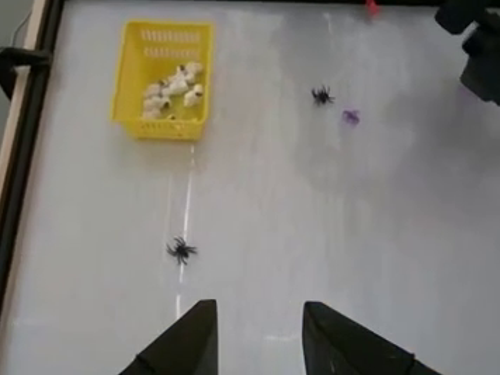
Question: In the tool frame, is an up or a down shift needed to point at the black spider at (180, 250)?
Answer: down

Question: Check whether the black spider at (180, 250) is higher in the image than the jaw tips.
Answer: yes

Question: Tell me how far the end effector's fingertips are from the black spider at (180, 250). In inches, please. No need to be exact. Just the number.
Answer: 17

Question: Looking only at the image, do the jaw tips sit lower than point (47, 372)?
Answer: no

